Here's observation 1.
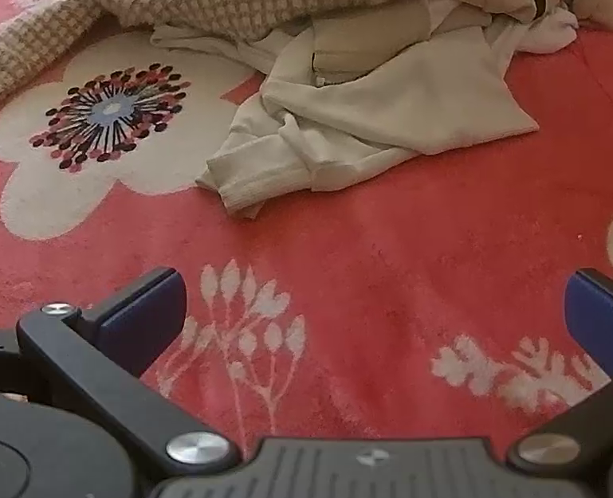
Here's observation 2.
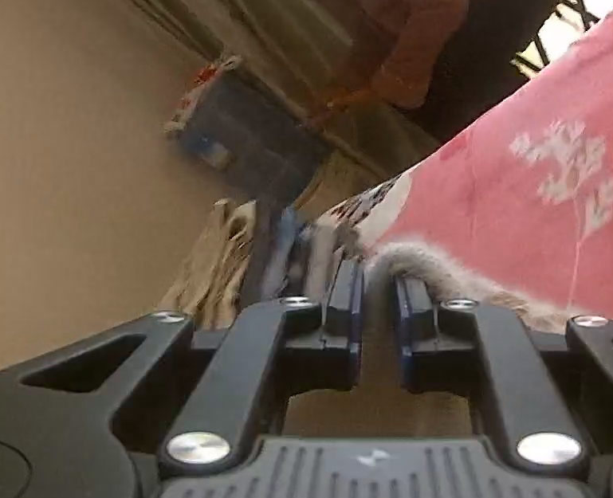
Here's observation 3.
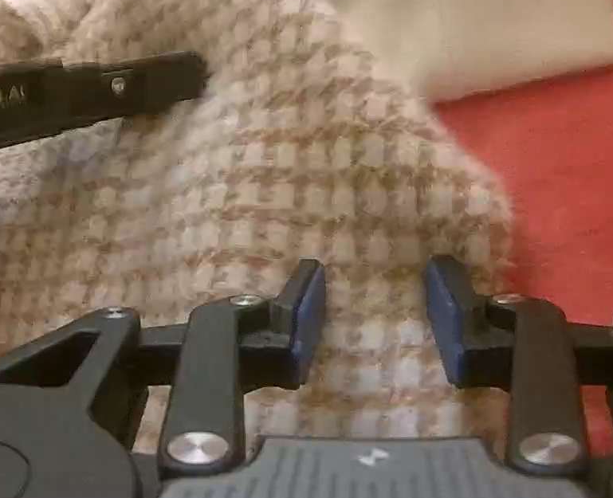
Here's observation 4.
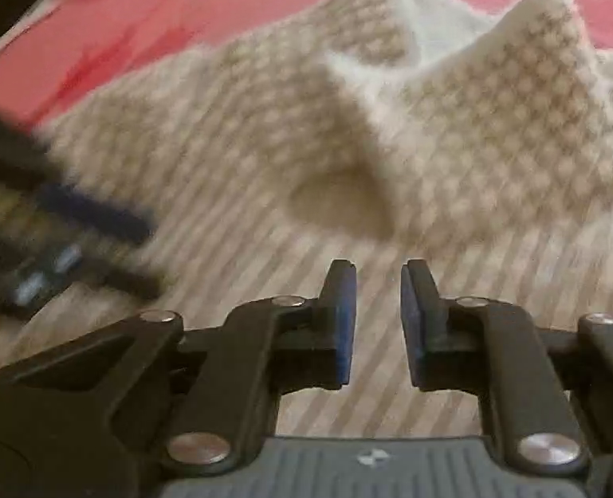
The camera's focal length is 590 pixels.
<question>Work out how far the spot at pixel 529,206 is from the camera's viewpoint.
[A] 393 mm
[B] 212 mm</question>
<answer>[B]</answer>
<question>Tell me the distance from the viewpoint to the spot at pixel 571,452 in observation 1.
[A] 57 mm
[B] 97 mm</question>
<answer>[A]</answer>
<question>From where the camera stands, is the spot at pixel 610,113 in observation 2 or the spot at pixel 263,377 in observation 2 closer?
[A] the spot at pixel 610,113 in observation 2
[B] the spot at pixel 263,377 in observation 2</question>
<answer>[B]</answer>
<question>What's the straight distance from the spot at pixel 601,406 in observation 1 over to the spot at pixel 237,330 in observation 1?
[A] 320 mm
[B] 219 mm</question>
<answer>[B]</answer>
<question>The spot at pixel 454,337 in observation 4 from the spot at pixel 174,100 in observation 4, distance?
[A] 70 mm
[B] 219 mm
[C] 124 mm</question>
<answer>[B]</answer>
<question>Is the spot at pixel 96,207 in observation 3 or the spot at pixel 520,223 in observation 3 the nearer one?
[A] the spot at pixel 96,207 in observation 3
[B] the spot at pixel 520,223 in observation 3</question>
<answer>[B]</answer>
